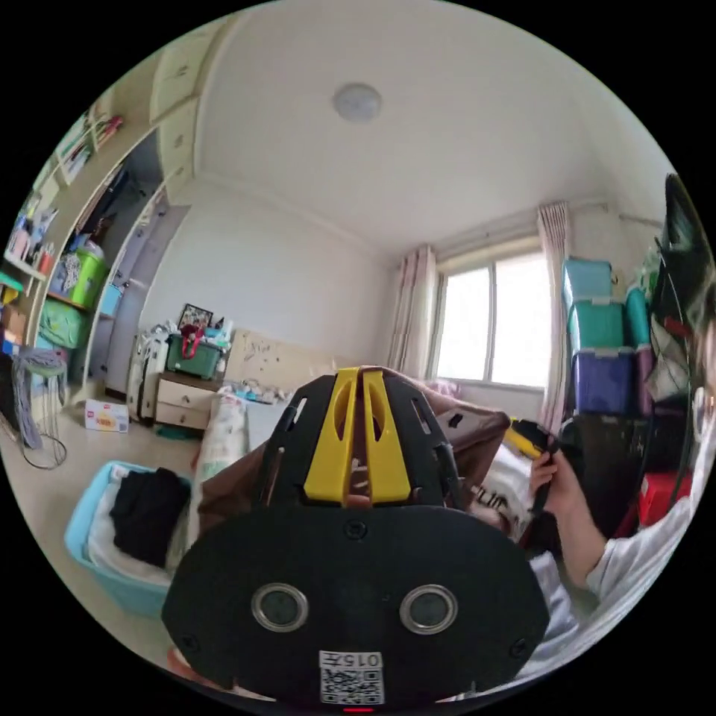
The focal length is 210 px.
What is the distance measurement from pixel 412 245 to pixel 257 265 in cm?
239.2

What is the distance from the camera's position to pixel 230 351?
2.220m

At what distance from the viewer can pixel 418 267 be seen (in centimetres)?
316.5

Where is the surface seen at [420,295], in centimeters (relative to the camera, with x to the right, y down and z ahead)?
(92.8, -105.4, 301.4)

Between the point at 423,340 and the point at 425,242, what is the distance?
5.324 ft

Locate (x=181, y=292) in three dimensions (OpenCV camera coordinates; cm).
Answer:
(-211.4, -86.0, 186.7)

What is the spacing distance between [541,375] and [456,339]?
1.291 metres

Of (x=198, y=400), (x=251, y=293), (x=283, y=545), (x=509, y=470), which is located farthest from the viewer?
(x=251, y=293)

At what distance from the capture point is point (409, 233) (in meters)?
2.788

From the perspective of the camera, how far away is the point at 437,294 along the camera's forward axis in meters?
3.160

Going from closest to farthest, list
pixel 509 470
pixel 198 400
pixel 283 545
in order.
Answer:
1. pixel 283 545
2. pixel 509 470
3. pixel 198 400

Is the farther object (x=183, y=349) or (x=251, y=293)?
(x=251, y=293)

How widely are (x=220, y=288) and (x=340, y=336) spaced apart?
70.53 inches

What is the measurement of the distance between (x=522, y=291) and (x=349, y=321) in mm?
2477

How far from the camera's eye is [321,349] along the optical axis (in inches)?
115.63

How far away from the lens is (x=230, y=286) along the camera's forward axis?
86.92 inches

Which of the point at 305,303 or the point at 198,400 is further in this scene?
the point at 305,303

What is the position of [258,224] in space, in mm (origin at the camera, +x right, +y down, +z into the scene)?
(-1376, -1912, 2292)

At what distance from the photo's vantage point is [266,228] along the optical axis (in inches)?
93.14

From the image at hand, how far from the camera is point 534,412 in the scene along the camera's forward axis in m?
1.606

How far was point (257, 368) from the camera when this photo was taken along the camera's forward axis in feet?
7.898

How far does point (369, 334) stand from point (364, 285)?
82.2cm

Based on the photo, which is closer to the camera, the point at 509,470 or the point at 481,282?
the point at 509,470
